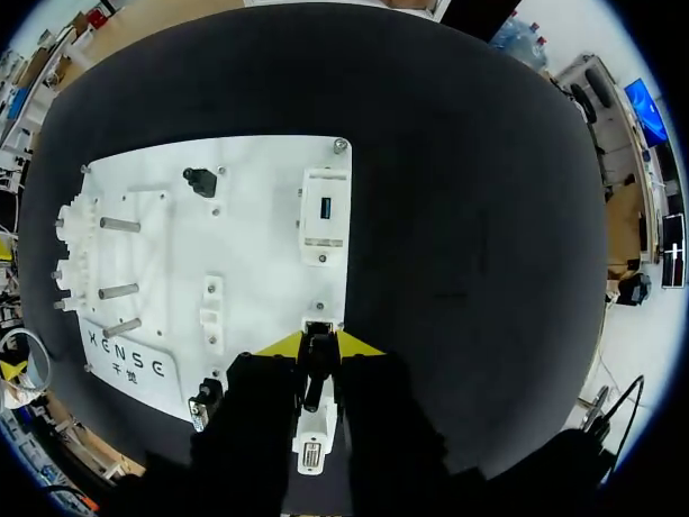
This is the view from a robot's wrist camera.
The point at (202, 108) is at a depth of 151mm.
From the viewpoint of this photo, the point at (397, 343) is 173mm away.
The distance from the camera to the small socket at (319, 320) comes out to 143mm.
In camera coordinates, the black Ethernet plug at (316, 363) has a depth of 93mm.
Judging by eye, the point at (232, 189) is 150mm from the camera.
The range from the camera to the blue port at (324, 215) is 135mm.
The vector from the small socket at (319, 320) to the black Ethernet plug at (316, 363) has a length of 51mm.
